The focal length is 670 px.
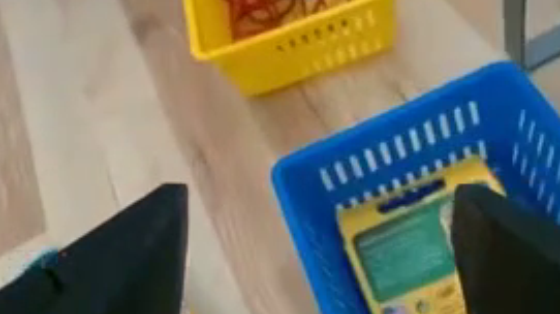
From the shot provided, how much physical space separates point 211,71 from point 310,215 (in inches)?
5.89

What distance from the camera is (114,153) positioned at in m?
0.399

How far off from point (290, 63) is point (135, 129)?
0.108 metres

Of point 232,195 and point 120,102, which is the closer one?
point 232,195

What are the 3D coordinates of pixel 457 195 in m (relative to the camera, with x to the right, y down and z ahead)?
(0.028, 0.006, 0.108)

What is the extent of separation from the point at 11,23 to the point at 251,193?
267 mm

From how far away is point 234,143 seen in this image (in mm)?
378

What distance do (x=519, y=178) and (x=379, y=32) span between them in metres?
0.109

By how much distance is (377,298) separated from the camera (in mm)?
284

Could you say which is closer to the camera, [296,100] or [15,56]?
[296,100]

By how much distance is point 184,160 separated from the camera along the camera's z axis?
38.1 cm

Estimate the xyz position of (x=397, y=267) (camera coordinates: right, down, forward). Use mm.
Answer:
(49, 45, 288)

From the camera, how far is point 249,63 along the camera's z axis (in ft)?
1.158

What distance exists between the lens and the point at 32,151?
1.376 feet

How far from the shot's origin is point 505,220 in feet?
0.301

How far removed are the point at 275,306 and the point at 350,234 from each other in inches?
2.03

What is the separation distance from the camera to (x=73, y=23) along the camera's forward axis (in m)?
0.478

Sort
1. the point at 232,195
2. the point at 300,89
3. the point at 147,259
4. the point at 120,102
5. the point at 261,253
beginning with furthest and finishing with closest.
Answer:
the point at 120,102 → the point at 300,89 → the point at 232,195 → the point at 261,253 → the point at 147,259

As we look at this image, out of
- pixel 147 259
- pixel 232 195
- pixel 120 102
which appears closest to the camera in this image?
pixel 147 259

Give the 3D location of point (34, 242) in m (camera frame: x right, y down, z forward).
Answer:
(-0.139, 0.048, 0.380)

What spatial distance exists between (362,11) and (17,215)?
23.2 centimetres

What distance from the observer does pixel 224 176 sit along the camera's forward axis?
36.8cm
